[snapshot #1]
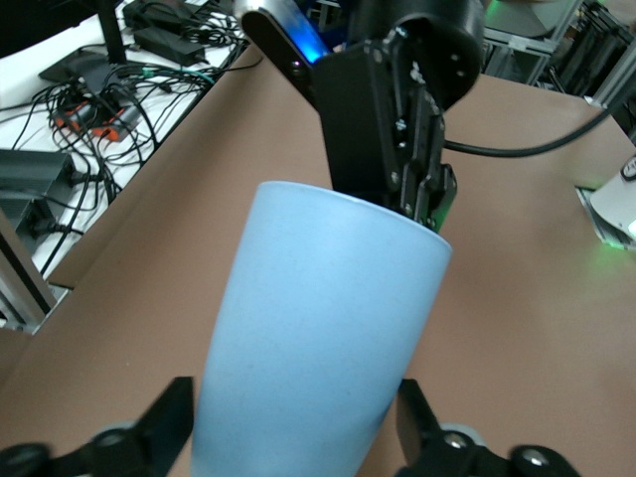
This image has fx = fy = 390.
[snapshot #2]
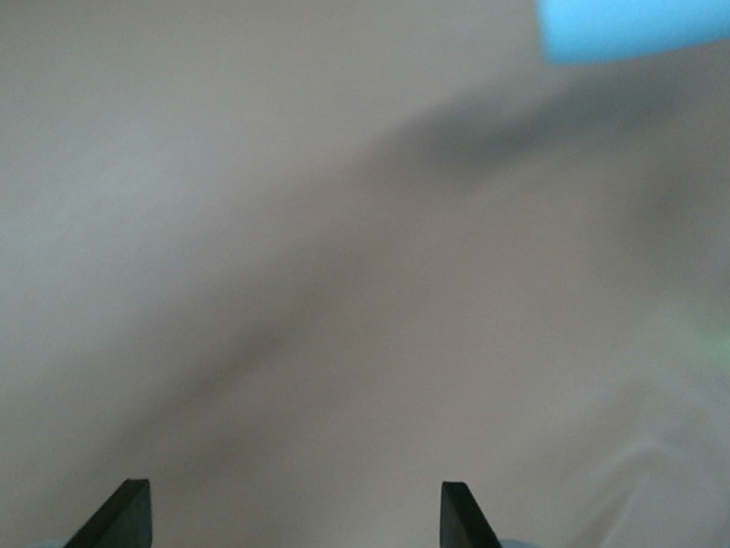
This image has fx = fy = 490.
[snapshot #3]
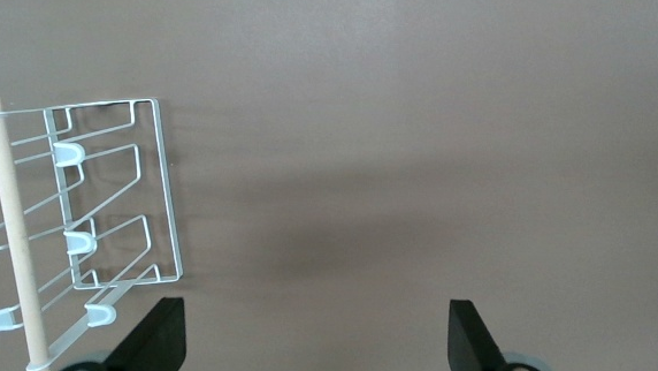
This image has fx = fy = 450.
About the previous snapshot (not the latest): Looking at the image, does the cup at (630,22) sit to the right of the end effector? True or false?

true

